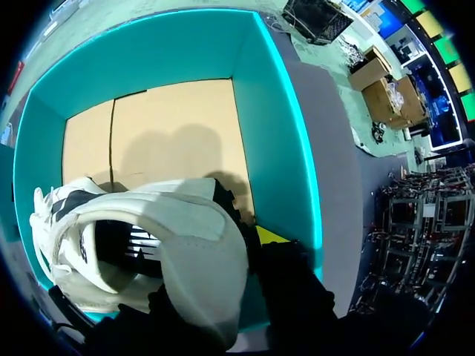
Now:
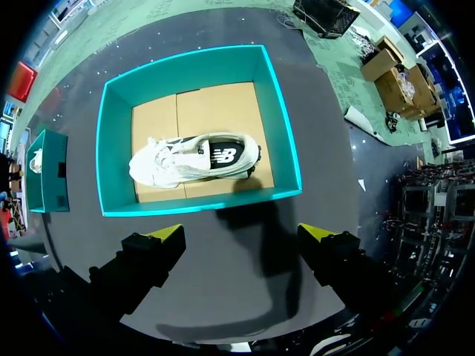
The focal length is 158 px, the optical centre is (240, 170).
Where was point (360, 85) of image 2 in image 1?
[347, 94]
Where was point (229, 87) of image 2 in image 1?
[193, 86]
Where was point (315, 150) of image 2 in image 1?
[322, 188]
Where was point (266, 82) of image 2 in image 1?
[255, 72]
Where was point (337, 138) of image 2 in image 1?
[347, 166]
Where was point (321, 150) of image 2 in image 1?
[329, 187]
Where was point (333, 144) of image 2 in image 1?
[343, 175]
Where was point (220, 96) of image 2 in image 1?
[176, 99]
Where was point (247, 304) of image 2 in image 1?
out of view
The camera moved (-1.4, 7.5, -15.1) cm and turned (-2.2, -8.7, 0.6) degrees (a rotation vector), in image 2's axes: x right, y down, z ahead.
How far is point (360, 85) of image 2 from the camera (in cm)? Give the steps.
Same point in image 1: (347, 94)
Lens distortion: too large to triangulate
Depth by eye ~ 129.4 cm
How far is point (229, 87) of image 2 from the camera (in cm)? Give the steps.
Same point in image 1: (193, 86)
Lens distortion: too large to triangulate
Depth by eye ~ 37.6 cm
